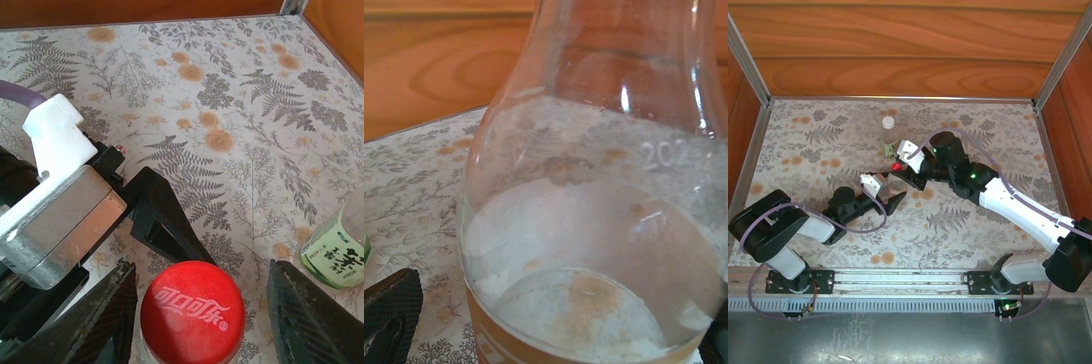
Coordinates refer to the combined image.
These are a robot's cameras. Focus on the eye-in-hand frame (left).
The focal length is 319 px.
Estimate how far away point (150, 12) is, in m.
0.649
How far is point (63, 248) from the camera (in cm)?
10.6
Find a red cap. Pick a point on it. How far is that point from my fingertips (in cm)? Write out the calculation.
Where the fingertips would meet: pixel (202, 277), depth ≈ 9.6 cm
Red cap: pixel (193, 316), depth ≈ 8.4 cm
Ahead = object depth − fingertip depth = 8.4 − 9.6 = -1.2 cm
Right of the fingertips ≈ -0.3 cm
Down from the fingertips ≈ 0.7 cm
Total distance = √(ahead² + right² + down²) = √((-1.2)² + (-0.3)² + 0.7²) = 1.4 cm
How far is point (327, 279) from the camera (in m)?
0.319
